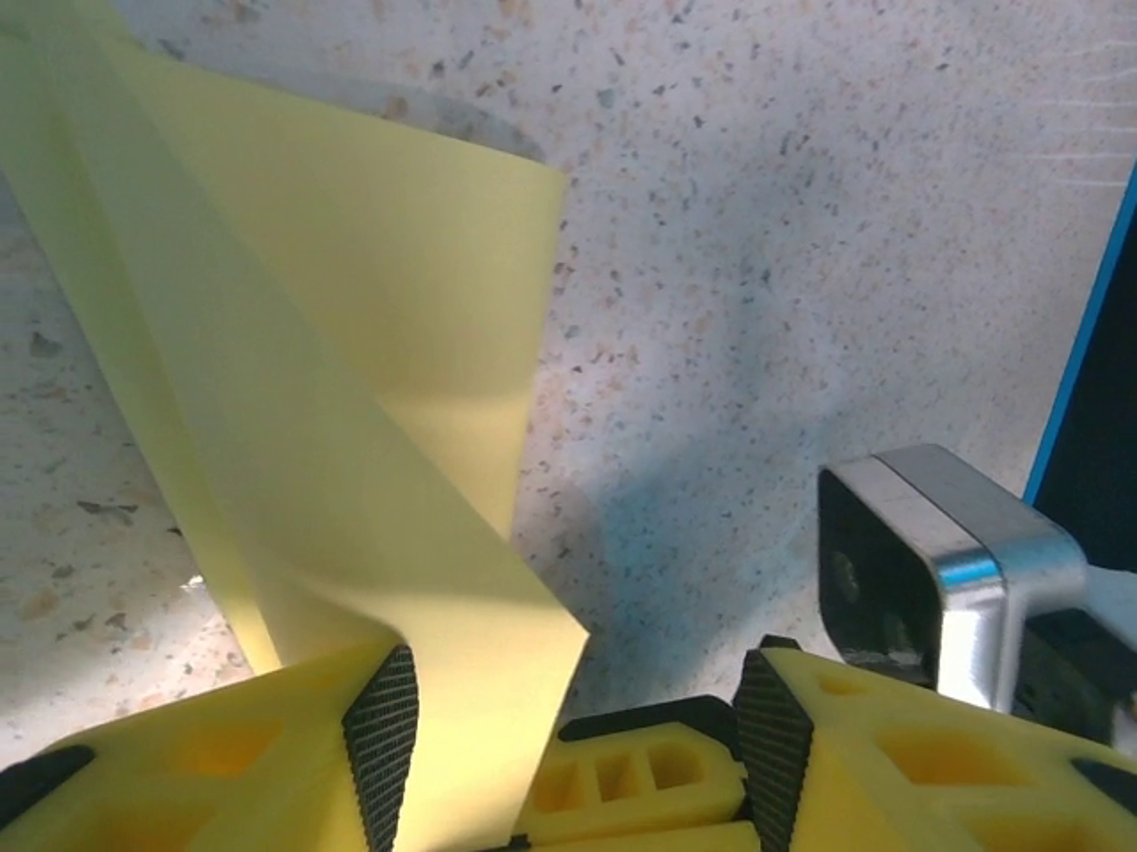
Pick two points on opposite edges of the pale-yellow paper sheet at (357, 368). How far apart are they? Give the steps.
True size ≈ 6.9 cm
Endpoints: (153, 470), (548, 274)
Size in pixels = √((548 - 153)² + (470 - 274)²) = 441 px
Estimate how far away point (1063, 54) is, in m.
0.281
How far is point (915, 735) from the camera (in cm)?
6.8
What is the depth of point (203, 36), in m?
0.081
